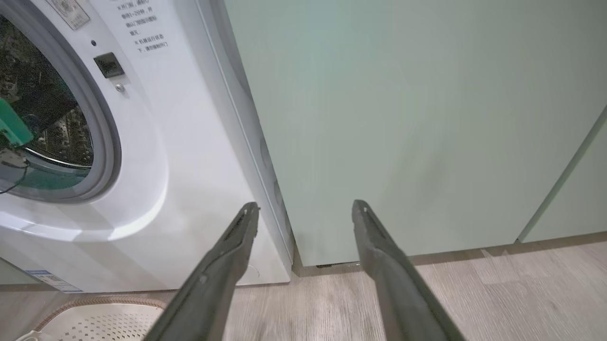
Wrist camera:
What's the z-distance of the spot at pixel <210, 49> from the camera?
The camera is 0.216 metres from the spot at pixel <210, 49>.
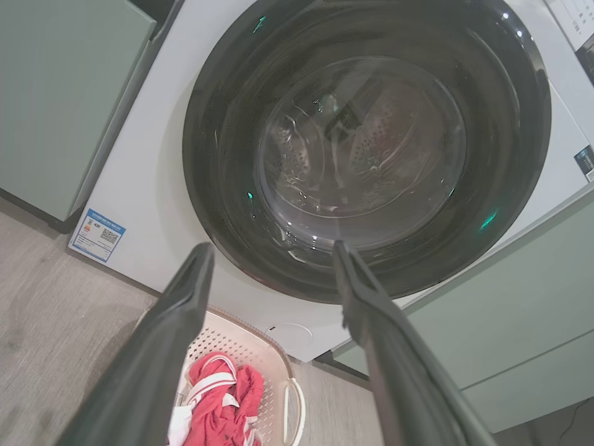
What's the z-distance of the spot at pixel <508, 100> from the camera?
The camera is 0.370 metres from the spot at pixel <508, 100>.
